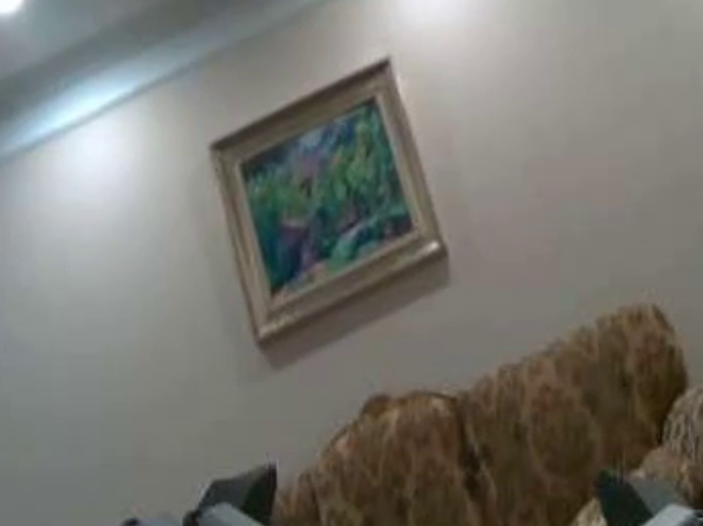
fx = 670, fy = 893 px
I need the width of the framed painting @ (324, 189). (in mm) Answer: Roughly 796 millimetres.
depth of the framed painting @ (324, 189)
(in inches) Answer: Roughly 109.2 inches.
